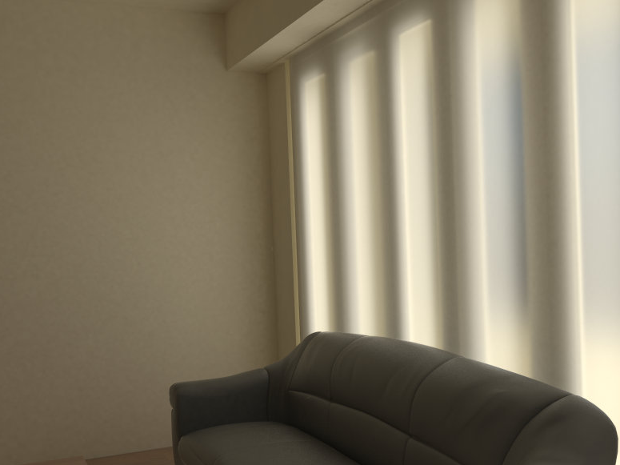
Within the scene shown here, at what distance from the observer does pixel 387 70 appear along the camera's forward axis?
11.9 feet

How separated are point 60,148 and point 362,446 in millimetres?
2787

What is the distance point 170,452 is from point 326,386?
1.77 m

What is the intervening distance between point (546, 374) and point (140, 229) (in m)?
2.95

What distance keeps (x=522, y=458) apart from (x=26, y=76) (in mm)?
3734

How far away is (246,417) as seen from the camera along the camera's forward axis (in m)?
3.83

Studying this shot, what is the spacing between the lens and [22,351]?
442 centimetres

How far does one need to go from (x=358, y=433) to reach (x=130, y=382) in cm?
215

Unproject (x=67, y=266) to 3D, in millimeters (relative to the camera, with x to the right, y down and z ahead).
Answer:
(-1579, 218, 4544)

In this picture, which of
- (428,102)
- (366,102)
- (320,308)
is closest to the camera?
(428,102)

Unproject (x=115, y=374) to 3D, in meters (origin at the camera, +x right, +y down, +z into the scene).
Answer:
(-1.30, 0.95, 4.66)

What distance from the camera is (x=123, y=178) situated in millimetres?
4714

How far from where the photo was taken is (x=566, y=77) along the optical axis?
257 cm

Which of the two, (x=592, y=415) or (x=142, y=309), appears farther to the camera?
(x=142, y=309)

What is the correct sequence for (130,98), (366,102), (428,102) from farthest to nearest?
(130,98) > (366,102) > (428,102)

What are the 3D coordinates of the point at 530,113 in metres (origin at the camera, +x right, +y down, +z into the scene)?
(0.83, -0.45, 2.73)

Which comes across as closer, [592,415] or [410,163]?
[592,415]

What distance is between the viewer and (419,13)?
3.37 metres

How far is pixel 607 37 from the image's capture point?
2.40 metres

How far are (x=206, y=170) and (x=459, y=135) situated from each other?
229 cm

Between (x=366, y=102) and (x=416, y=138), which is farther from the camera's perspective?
(x=366, y=102)

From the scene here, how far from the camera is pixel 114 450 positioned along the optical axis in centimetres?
465

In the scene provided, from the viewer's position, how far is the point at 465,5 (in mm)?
3063
